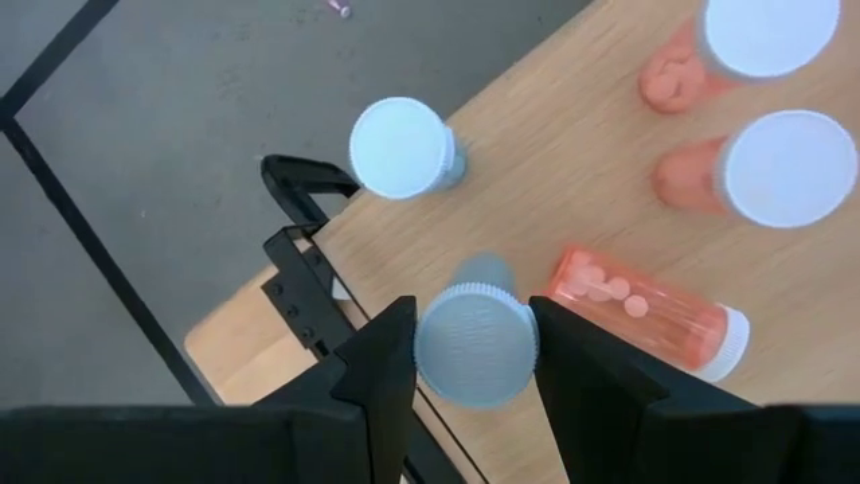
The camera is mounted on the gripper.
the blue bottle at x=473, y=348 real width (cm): 2.6
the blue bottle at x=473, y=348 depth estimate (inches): 3.6
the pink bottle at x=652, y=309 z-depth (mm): 156
